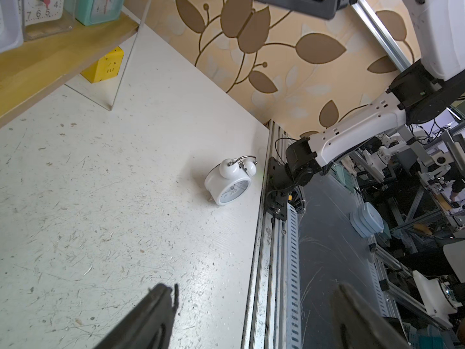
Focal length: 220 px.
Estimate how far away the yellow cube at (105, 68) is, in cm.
38.8
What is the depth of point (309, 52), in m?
0.677
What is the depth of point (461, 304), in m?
0.740
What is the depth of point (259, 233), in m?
0.477
